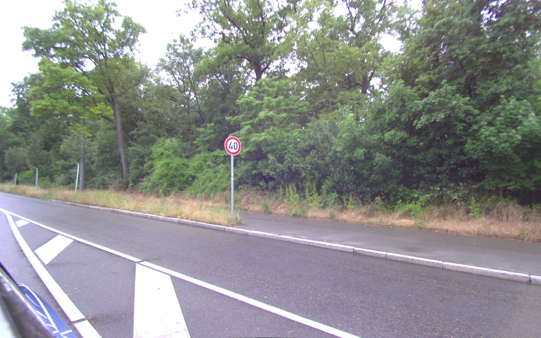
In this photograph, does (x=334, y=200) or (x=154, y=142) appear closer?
(x=334, y=200)

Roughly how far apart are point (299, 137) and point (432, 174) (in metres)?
6.51

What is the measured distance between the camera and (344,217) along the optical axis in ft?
36.0

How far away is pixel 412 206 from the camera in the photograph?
10.1 meters

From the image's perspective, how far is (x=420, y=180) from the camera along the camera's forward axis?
11.7 metres

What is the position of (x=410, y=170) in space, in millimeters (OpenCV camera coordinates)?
(7157, 112, 13953)

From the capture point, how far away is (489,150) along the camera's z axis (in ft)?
28.7

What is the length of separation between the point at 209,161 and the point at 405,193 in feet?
47.2

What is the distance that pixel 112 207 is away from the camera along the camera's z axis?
13.5 metres

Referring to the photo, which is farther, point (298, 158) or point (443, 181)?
point (298, 158)

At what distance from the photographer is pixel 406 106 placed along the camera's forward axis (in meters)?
10.7

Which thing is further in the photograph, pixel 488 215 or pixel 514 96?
pixel 488 215

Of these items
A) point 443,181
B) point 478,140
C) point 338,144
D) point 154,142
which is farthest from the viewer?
point 154,142

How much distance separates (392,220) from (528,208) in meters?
3.93

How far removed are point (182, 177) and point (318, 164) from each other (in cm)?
1164

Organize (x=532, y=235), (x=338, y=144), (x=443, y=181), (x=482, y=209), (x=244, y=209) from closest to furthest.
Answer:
(x=532, y=235)
(x=482, y=209)
(x=443, y=181)
(x=338, y=144)
(x=244, y=209)

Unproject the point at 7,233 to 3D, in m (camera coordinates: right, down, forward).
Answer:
(-6.86, 1.68, 7.45)

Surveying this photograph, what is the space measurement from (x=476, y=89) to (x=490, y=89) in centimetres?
55

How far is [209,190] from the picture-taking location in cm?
1790

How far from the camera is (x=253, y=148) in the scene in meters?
15.5

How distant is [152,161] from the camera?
87.9 ft

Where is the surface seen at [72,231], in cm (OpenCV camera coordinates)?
(-550, 174, 799)

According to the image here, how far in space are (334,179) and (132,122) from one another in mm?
35081
